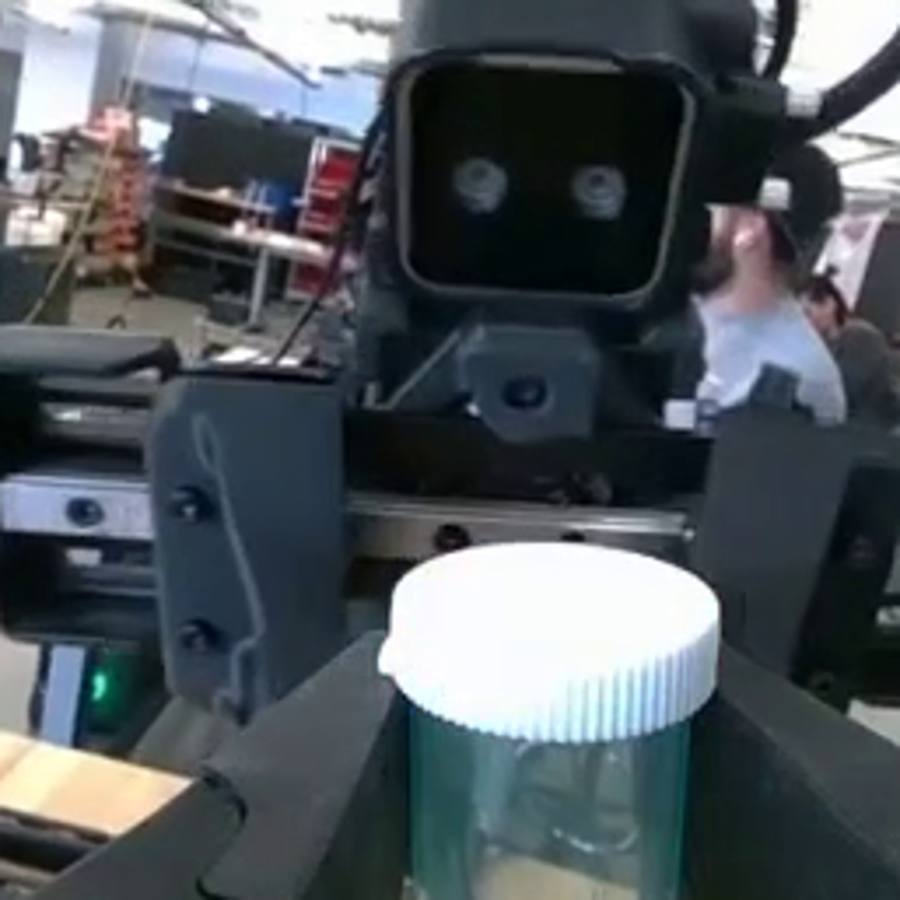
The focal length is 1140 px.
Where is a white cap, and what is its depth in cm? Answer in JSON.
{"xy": [551, 646], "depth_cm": 8.8}
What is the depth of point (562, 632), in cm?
9.0
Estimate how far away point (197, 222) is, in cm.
584.3
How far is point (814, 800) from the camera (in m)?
0.073
